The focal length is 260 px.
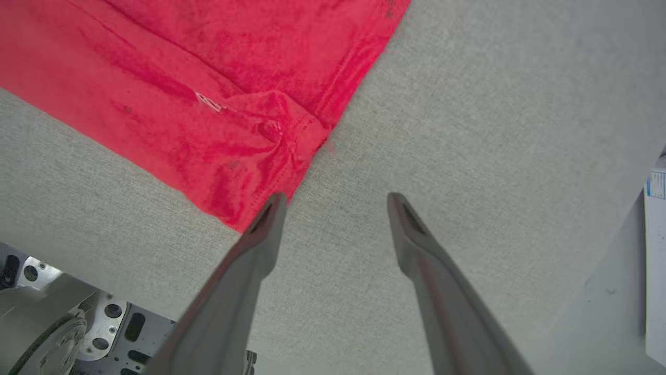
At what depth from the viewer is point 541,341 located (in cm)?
24.2

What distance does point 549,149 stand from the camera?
198 mm

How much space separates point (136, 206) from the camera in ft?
0.571

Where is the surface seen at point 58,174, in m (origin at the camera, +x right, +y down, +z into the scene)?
(-0.188, -0.006, 0.166)

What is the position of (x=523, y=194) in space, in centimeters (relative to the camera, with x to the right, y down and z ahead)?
(15.6, 0.8, 20.1)

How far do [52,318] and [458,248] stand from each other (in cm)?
51.2

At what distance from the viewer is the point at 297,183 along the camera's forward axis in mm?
170

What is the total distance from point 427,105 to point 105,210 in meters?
0.239

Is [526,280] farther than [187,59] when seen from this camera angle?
Yes

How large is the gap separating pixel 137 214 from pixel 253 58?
0.442ft

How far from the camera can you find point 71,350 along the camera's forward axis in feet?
1.208

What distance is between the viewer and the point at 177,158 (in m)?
0.161

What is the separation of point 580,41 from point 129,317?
0.695 m

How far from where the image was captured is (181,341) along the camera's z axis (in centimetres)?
5.4

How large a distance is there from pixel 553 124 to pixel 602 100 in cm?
5.5

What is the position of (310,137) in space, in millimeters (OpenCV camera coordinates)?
(-13, -30, 161)

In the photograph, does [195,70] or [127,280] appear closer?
[195,70]

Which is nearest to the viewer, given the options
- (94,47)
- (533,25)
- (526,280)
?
(94,47)

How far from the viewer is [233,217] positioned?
0.169 meters

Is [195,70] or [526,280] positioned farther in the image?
[526,280]

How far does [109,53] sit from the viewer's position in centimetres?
14.4

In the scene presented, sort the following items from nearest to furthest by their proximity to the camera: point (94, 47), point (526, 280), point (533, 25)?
point (94, 47) < point (533, 25) < point (526, 280)

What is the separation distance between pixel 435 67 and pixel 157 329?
0.567 meters
